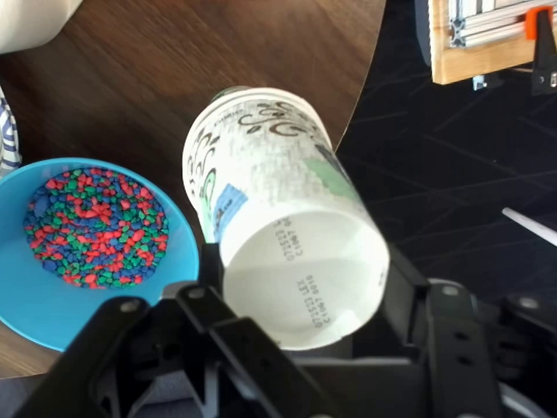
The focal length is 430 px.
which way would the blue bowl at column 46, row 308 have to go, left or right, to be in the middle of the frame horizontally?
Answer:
right
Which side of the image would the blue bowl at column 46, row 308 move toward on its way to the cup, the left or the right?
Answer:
right
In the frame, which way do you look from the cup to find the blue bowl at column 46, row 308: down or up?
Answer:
down
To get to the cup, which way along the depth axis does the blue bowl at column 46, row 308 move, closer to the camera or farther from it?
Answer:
closer
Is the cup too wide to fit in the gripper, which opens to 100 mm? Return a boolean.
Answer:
false
